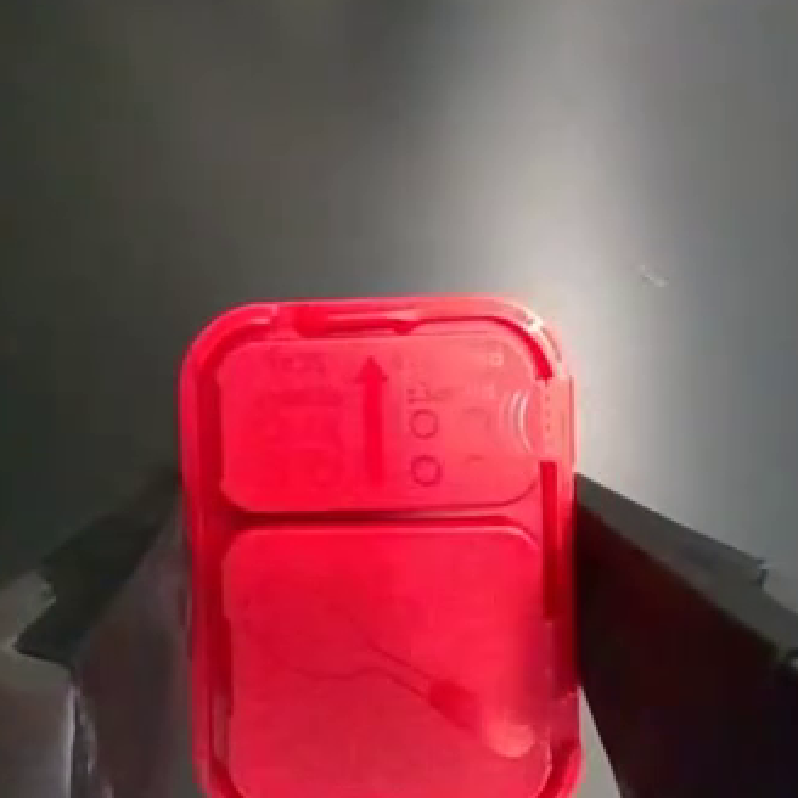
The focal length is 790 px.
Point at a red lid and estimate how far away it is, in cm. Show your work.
Position in the image: (378, 463)
Edge pixels: (193, 555), (568, 549)
Size in pixels = √((568 - 193)² + (555 - 549)²) = 375 px
Physical size ≈ 4.2 cm
Depth = focal length × physical size / size in pixels = 790 × 4.2 / 375 = 8.8 cm
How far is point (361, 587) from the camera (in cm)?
8.7
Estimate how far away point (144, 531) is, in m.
0.08
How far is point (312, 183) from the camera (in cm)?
23.8
